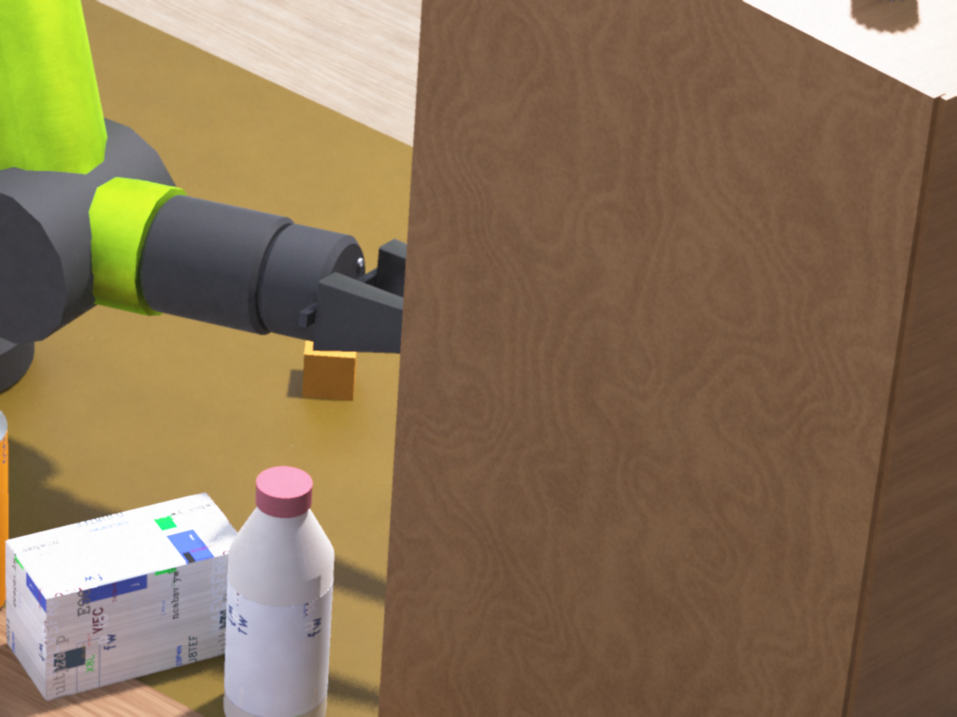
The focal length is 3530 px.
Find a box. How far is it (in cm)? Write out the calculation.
Location: (119, 596)
Edge pixels: (105, 517), (143, 675)
Size in pixels = sqrt((143 - 105)^2 + (675 - 517)^2) = 163 px
Actual size ≈ 9.1 cm
Depth = focal length * actual size / size in pixels = 3530 * 9.1 / 163 = 197.1 cm
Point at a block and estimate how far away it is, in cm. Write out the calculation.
Location: (329, 373)
Edge pixels: (304, 369), (355, 372)
Size in pixels = sqrt((355 - 304)^2 + (372 - 369)^2) = 51 px
Actual size ≈ 3.2 cm
Depth = focal length * actual size / size in pixels = 3530 * 3.2 / 51 = 221.5 cm
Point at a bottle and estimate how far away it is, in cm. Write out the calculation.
Location: (278, 604)
Edge pixels: (227, 590), (332, 594)
Size in pixels = sqrt((332 - 227)^2 + (594 - 590)^2) = 105 px
Actual size ≈ 5.7 cm
Depth = focal length * actual size / size in pixels = 3530 * 5.7 / 105 = 191.6 cm
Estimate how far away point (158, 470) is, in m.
2.152
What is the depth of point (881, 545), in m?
1.546
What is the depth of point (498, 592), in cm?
176.0
